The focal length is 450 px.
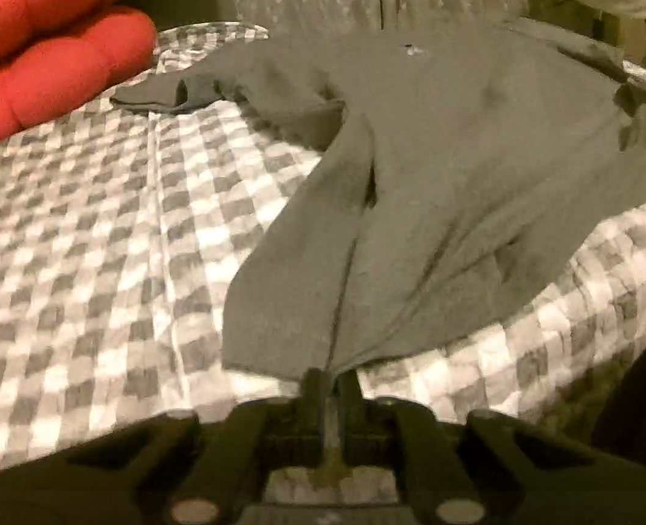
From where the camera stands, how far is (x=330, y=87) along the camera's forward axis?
0.332m

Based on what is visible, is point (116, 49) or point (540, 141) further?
point (116, 49)

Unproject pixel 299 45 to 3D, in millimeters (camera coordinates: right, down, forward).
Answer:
(-28, -257, 495)

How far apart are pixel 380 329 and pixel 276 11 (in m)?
1.974

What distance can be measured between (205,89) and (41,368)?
27.0 cm

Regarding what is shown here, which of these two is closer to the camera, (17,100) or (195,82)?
(195,82)

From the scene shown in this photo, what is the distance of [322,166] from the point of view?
221 millimetres

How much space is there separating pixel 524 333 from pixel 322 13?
6.541 ft

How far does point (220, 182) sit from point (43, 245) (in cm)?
14.1

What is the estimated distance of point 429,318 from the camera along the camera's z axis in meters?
0.180

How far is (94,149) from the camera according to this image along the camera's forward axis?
38.1cm

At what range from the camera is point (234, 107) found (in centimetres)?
36.6

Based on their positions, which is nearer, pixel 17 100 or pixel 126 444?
pixel 126 444

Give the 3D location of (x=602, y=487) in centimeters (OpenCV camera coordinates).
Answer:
(4.7, 3.8, 5.9)

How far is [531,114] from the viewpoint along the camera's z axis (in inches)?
12.11

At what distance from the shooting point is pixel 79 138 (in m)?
0.407

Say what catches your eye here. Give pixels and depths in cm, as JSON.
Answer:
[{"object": "checked bedcover", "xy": [47, 282], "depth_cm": 24.9}]

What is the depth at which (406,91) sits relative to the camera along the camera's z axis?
0.358 m
